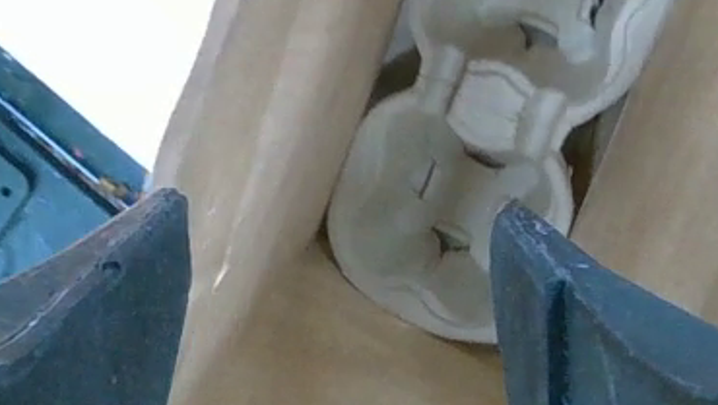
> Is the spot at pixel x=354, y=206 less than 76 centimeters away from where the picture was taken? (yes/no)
Yes
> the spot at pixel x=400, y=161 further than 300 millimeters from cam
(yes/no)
Yes
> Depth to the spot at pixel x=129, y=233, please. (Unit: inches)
Approx. 4.8 inches
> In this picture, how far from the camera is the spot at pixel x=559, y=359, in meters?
Approx. 0.094 meters
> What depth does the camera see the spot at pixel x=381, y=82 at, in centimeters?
Approx. 39.2 centimeters
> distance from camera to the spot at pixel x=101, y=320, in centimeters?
Approx. 10.5 centimeters
